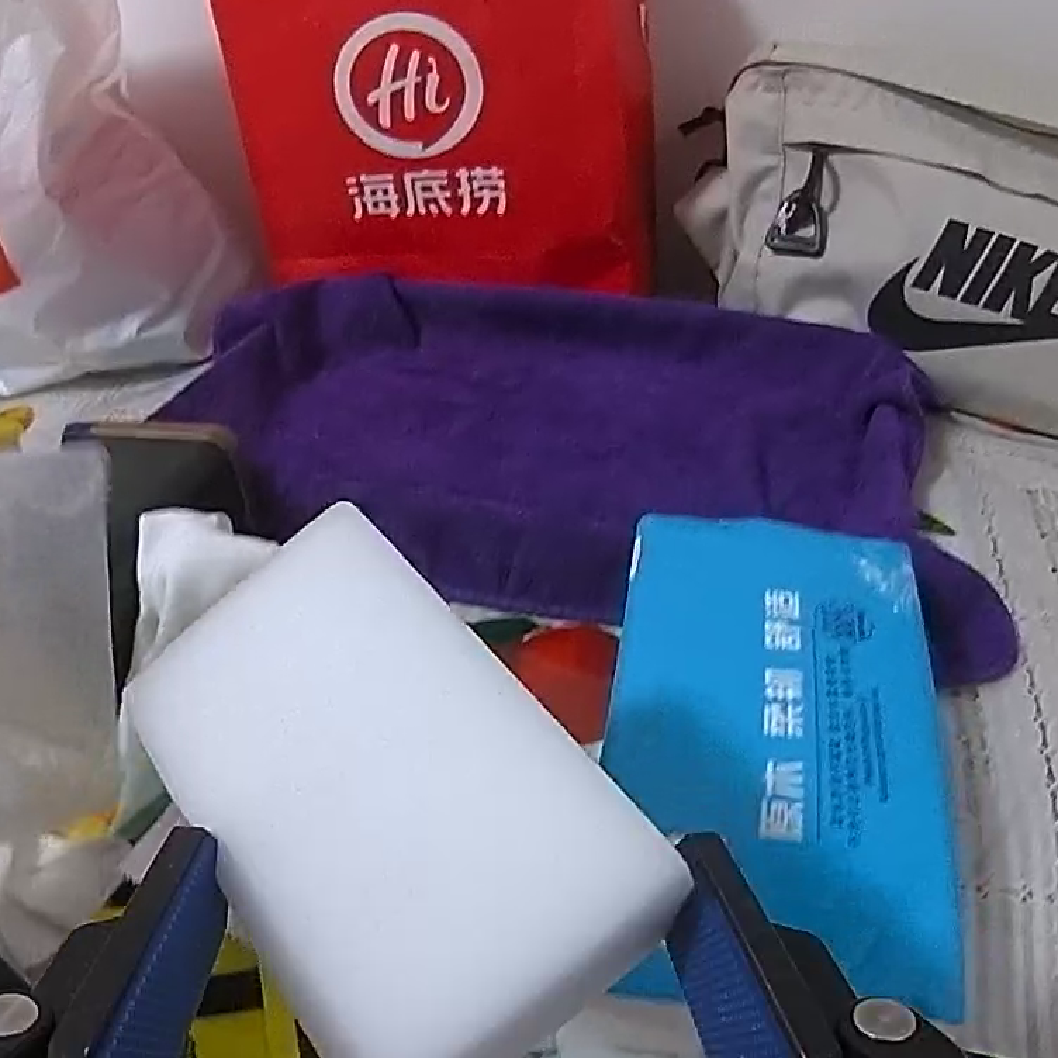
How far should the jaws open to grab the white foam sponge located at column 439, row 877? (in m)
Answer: The white foam sponge located at column 439, row 877 has a width of 0.048 metres.
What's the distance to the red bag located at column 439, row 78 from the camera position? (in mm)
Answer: From the viewpoint of this photo, the red bag located at column 439, row 78 is 391 millimetres away.
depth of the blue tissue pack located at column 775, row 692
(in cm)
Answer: Looking through the camera, the blue tissue pack located at column 775, row 692 is about 19.7 centimetres away.
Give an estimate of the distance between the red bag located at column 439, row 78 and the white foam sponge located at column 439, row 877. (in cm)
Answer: distance from the red bag located at column 439, row 78 to the white foam sponge located at column 439, row 877 is roughly 43.1 centimetres
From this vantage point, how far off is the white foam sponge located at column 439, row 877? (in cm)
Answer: The estimated depth of the white foam sponge located at column 439, row 877 from the camera is 10.0 centimetres.
